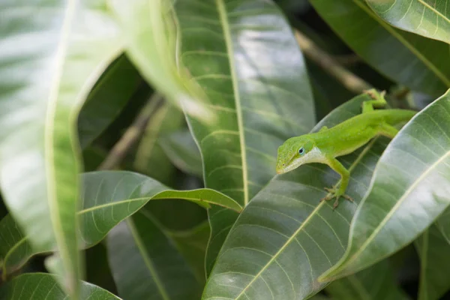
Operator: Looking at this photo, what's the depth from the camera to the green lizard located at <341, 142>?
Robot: 0.281 metres.
